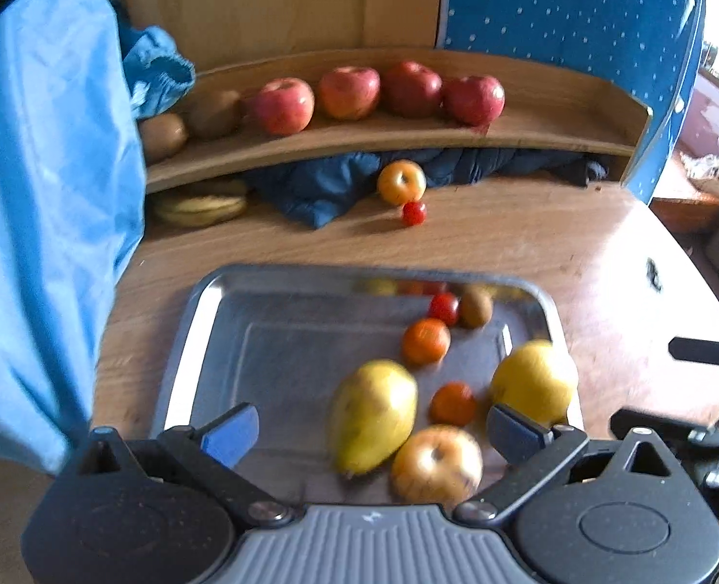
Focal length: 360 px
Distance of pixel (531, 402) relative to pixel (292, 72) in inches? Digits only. 15.3
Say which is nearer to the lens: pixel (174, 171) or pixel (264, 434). pixel (264, 434)
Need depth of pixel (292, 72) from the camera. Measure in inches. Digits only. 13.4
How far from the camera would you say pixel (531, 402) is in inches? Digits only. 7.6
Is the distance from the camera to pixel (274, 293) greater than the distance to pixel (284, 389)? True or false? True
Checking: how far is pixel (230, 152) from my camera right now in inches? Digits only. 12.6
